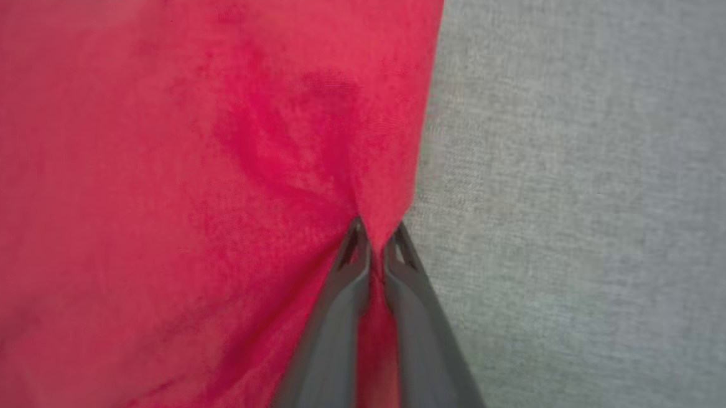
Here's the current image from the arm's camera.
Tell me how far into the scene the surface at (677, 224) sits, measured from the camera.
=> about 103 millimeters
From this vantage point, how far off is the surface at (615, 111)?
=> about 108 millimeters
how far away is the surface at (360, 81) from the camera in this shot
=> about 99 millimeters
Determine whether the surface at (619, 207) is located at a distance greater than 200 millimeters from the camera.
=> no
